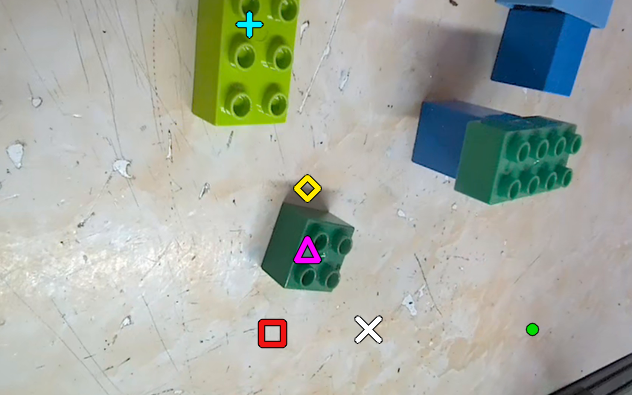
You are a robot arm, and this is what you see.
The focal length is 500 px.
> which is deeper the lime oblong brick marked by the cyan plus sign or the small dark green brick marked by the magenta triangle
Between the lime oblong brick marked by the cyan plus sign and the small dark green brick marked by the magenta triangle, the one lying at greater depth is the small dark green brick.
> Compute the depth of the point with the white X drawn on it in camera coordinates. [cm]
The photo places the point with the white X drawn on it at a depth of 30.7 centimetres.
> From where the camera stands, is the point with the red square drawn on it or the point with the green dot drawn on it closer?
Of the two, the point with the red square drawn on it and the point with the green dot drawn on it, the one nearest the camera is the point with the red square drawn on it.
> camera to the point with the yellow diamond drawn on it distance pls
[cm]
Along the camera's viewing axis, the point with the yellow diamond drawn on it is 23.8 centimetres out.
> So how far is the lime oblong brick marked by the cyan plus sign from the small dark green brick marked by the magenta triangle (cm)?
The segment joining the lime oblong brick marked by the cyan plus sign and the small dark green brick marked by the magenta triangle has a length of 9.6 centimetres.
